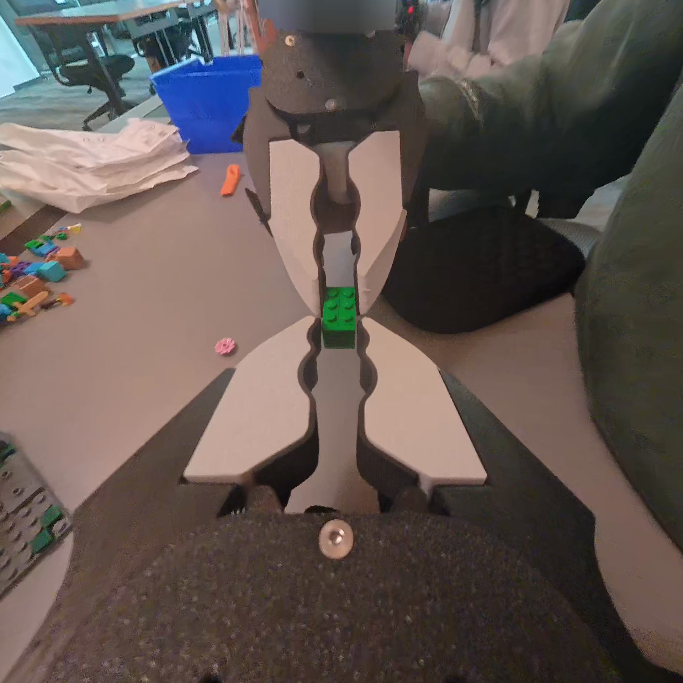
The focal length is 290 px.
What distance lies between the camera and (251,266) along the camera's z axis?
29.4 centimetres

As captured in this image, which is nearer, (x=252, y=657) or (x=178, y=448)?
(x=252, y=657)

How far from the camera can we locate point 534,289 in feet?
0.759

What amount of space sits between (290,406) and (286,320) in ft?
0.573

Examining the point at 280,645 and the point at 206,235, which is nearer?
the point at 280,645

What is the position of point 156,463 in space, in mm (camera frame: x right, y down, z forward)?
(-41, 27, 64)

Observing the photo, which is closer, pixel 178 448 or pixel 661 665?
pixel 178 448

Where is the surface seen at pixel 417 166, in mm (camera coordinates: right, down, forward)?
(38, -87, 142)

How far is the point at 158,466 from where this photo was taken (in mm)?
64

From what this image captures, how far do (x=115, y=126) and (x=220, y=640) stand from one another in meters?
0.904

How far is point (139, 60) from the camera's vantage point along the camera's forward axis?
3954 millimetres

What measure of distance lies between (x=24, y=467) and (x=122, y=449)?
5.2cm

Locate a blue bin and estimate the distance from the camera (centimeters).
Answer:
(210,100), 42.6 centimeters

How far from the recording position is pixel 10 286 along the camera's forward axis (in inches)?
11.49

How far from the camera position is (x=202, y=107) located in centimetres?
43.4

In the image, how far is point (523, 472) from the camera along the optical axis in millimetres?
64

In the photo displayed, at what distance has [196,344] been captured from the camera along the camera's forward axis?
0.772 feet

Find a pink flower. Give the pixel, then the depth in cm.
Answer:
[225, 346], 22.6 cm

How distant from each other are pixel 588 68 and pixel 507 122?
5.8 cm
